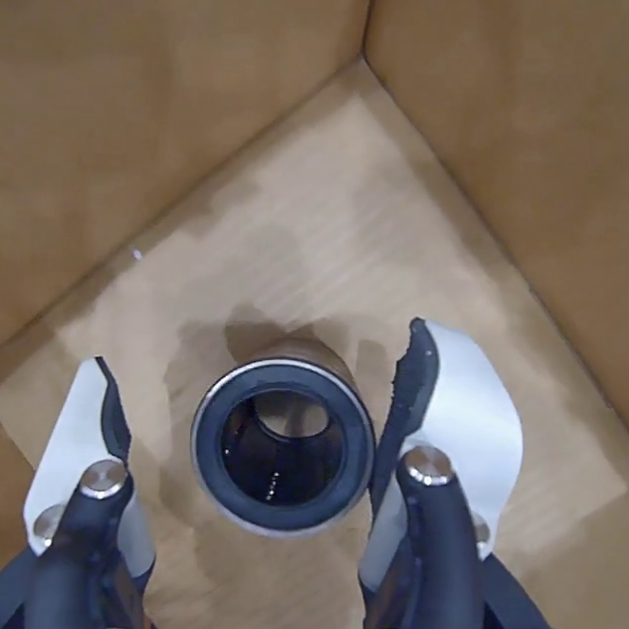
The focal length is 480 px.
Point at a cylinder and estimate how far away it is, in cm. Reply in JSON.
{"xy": [292, 410], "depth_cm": 19.1}
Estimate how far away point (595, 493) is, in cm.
18.6
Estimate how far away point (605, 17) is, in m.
0.080
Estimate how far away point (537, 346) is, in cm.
18.3
